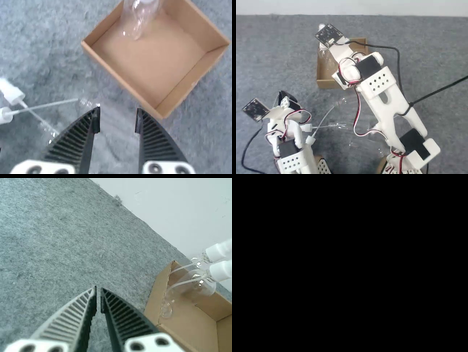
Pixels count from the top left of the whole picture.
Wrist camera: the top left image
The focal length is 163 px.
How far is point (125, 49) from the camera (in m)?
0.281
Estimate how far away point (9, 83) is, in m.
0.260
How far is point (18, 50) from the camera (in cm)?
26.5
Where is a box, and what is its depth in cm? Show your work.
Pixel: (119, 81)
Edges: (120, 83), (196, 7)
Apparent size = sqrt((196 - 120)^2 + (83 - 7)^2) = 107 px
Physical size: about 16.4 cm
Depth = focal length * physical size / apparent size = 163 * 16.4 / 107 = 25.0 cm
